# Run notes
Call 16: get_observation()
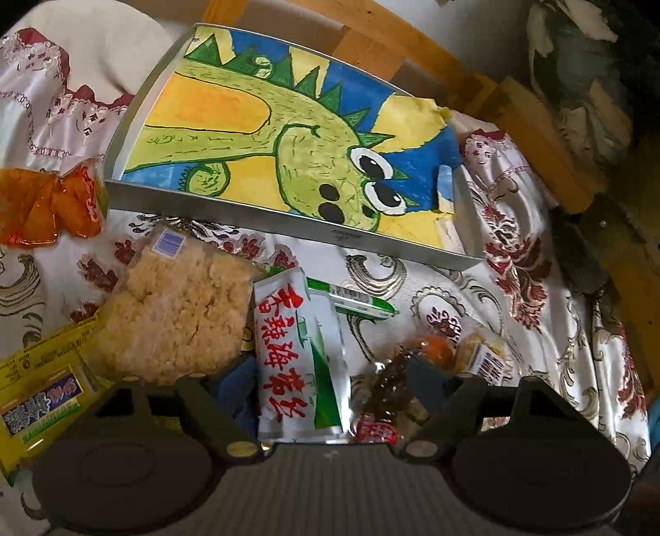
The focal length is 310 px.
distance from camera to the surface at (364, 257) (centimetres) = 26
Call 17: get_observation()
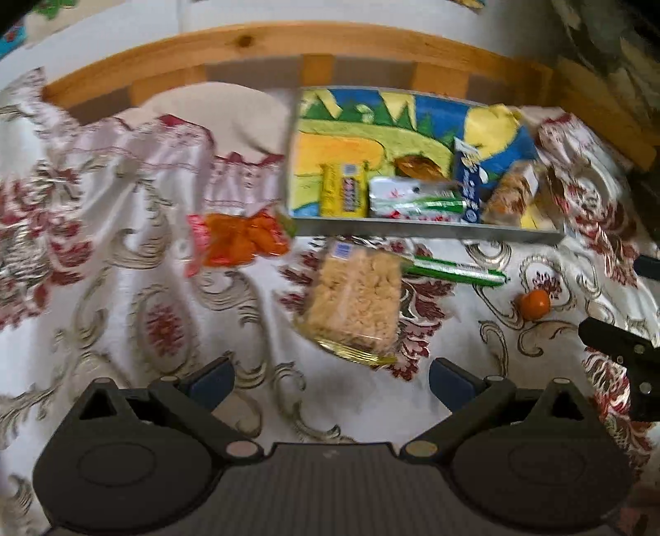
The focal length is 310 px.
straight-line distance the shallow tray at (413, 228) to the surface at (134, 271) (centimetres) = 27
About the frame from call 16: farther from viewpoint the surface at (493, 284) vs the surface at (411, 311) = surface at (493, 284)
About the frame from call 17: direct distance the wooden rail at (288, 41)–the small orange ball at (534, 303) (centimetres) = 45
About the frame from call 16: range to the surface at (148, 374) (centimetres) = 11
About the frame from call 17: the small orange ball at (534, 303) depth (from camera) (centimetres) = 25
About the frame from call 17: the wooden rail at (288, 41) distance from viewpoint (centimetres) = 33
